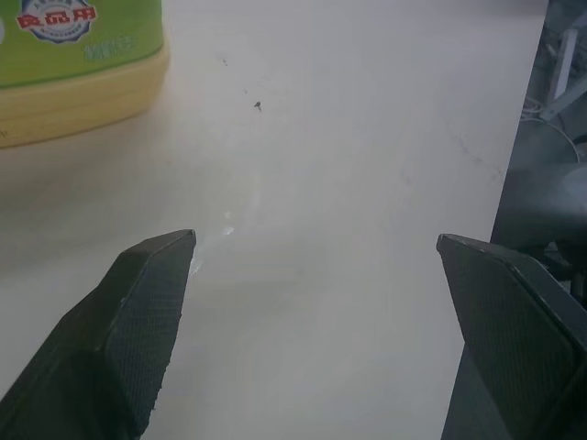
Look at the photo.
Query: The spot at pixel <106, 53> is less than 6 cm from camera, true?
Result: nope
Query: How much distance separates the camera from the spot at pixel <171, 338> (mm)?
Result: 81 mm
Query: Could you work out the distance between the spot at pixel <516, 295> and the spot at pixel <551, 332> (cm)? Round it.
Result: 1 cm
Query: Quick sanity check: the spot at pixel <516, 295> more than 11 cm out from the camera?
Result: nope
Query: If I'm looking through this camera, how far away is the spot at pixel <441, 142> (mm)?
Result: 236 mm
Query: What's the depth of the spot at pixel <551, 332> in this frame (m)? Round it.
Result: 0.06 m
